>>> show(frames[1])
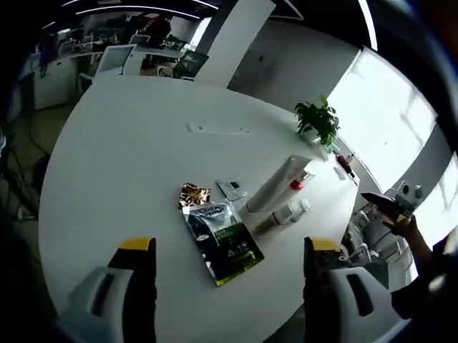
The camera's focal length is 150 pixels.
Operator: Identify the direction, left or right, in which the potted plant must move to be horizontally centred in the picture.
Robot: left
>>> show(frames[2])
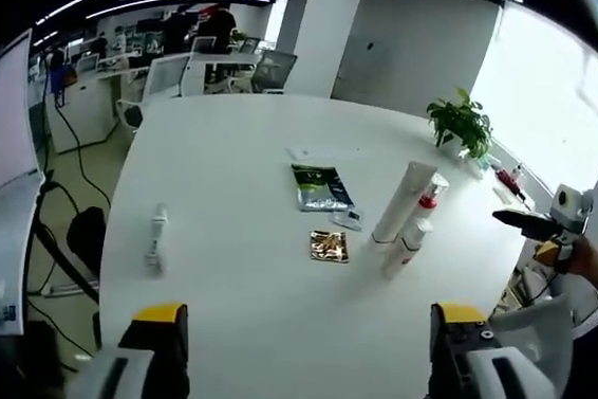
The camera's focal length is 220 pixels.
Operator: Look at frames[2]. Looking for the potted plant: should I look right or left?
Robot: right
